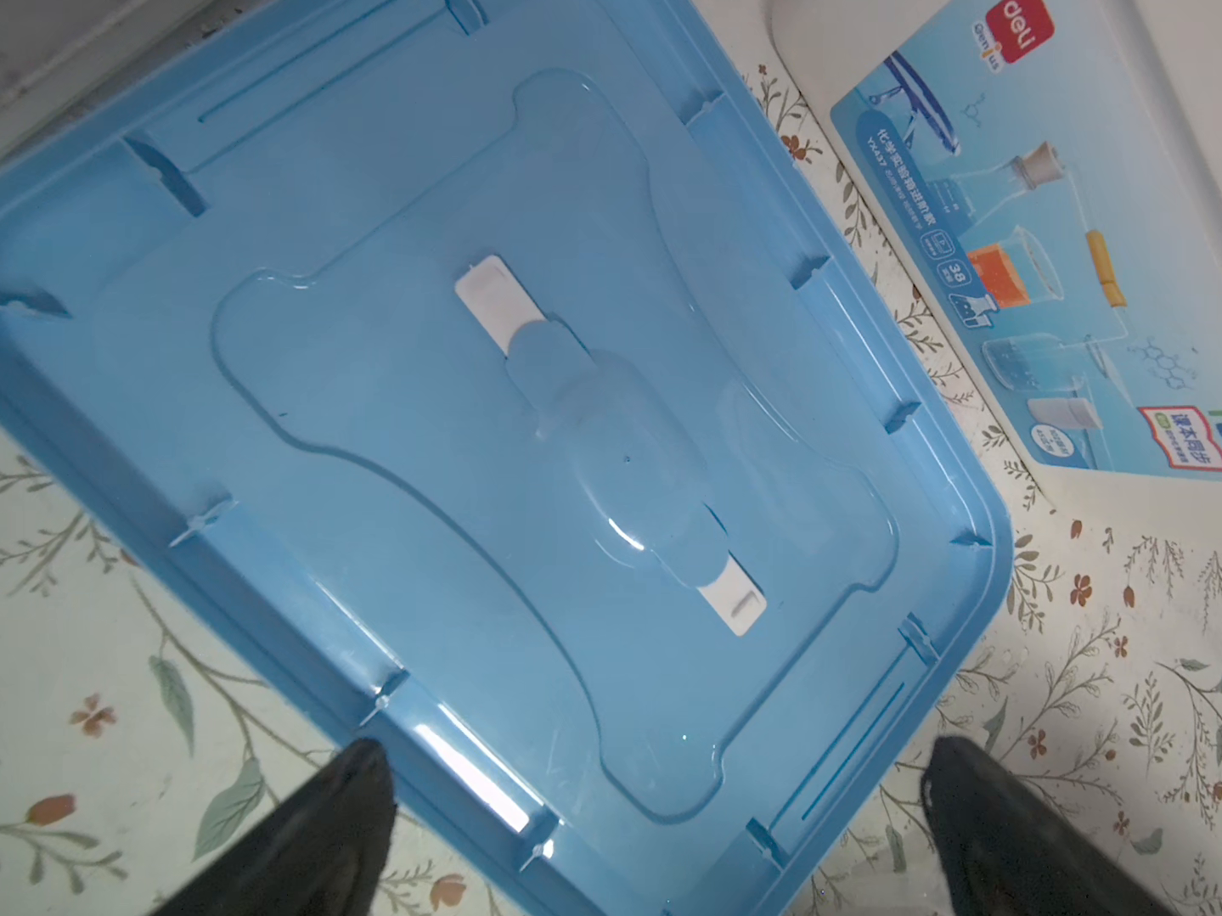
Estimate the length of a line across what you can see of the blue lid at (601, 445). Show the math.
Actual size: about 34.4 cm
Edge pixels: (187, 53), (909, 738)
Apparent size = sqrt((909 - 187)^2 + (738 - 53)^2) = 995 px
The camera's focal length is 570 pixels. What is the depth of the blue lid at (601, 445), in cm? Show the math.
Distance = focal length * actual size / apparent size = 570 * 34.4 / 995 = 19.7 cm
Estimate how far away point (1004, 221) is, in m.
0.202
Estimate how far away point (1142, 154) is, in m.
0.156
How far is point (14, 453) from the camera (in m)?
0.162
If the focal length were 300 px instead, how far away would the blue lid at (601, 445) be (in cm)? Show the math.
Distance = focal length * actual size / apparent size = 300 * 34.4 / 995 = 10.4 cm
